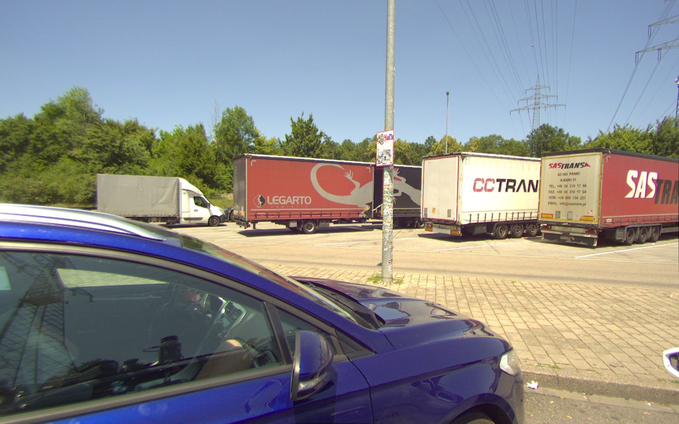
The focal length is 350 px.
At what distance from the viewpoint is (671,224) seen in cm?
1833

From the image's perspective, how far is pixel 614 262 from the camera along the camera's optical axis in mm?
10544

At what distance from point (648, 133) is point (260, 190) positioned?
136 ft

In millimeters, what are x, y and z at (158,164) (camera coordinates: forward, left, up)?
(37656, 19880, 5198)

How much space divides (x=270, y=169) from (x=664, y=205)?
2015cm

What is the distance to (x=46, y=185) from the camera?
27.7 metres

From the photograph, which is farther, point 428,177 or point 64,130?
point 64,130

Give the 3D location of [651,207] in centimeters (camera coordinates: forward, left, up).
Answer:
(1688, -1498, 34)

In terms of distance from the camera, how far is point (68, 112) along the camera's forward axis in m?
39.2

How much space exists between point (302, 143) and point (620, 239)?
34.3 m

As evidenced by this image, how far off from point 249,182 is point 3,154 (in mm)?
37099

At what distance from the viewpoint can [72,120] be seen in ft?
133

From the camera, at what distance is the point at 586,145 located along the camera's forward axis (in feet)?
125

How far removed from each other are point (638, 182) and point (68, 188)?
124ft

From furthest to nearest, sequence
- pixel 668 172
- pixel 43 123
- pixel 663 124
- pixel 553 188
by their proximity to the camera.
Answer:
pixel 43 123
pixel 663 124
pixel 668 172
pixel 553 188

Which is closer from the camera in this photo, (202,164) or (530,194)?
(530,194)

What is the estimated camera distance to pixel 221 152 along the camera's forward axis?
40.9 meters

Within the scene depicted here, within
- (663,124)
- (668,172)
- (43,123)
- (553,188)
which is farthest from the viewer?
(43,123)

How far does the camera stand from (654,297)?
5678 mm

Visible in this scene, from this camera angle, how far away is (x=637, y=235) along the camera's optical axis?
16384 mm

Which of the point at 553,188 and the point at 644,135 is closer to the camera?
the point at 553,188

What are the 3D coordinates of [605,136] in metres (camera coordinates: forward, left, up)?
(36.99, -28.04, 7.92)

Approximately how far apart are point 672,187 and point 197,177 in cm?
3447
